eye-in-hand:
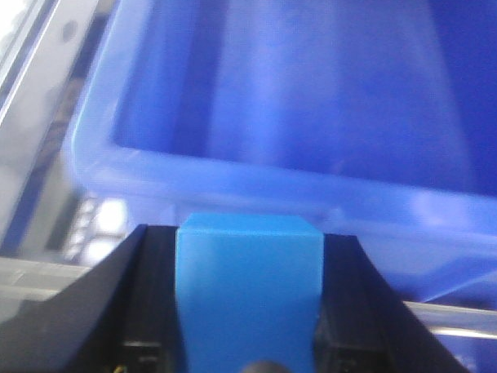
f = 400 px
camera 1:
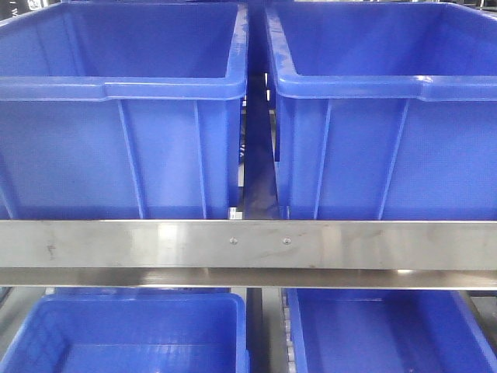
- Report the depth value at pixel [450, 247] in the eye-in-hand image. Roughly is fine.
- Approximately 20 centimetres.
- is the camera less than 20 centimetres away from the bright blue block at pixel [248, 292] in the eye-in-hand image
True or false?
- True.
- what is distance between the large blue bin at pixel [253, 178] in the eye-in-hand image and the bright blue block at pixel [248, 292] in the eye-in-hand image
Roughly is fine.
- Approximately 9 centimetres.
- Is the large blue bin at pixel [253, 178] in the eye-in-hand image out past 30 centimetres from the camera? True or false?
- False.
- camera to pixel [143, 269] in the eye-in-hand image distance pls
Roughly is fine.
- Approximately 10 centimetres.
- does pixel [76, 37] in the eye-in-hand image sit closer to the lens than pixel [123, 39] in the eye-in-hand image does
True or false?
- False.
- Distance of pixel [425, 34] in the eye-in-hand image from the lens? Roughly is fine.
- Approximately 52 centimetres.
